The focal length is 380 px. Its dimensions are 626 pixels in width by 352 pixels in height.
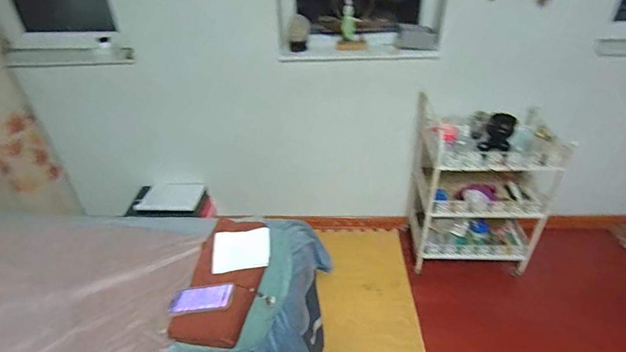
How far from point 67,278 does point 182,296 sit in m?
0.378

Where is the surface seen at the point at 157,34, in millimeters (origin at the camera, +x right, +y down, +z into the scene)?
(-700, -635, 1737)

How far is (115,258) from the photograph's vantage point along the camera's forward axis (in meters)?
1.119

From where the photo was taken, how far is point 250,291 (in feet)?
3.038

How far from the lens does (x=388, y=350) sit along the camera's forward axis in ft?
4.889

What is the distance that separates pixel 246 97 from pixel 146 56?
524 millimetres

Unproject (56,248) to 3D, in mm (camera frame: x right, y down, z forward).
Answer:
(-752, 211, 1129)

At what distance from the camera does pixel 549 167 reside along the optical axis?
1.360 m

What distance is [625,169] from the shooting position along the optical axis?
1794 mm

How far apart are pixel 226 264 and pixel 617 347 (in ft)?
6.197

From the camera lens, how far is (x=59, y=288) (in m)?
1.033

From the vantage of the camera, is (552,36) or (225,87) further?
(225,87)

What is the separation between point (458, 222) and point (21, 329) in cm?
156.7

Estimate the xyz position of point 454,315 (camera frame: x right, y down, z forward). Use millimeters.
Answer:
(575, 565, 1563)

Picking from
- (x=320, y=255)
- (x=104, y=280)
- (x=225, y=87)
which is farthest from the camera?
(x=225, y=87)

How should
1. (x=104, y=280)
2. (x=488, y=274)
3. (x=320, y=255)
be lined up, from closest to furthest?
(x=104, y=280) < (x=320, y=255) < (x=488, y=274)

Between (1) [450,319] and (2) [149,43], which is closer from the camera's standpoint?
(1) [450,319]

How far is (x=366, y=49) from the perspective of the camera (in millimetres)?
1671

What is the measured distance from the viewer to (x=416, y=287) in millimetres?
1718

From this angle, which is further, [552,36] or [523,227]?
[523,227]

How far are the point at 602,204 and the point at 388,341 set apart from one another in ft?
4.287

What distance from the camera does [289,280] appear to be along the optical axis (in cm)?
103.6

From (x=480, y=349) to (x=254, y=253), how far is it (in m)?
0.992
